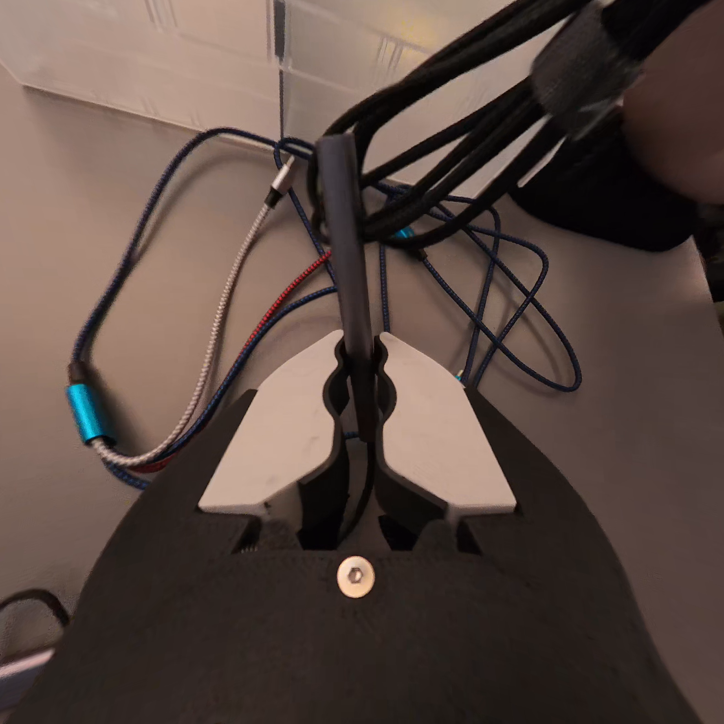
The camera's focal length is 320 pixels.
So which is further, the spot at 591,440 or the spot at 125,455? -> The spot at 591,440
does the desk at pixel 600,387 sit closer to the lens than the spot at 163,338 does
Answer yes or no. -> No
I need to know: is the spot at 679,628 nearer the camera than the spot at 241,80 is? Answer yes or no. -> No
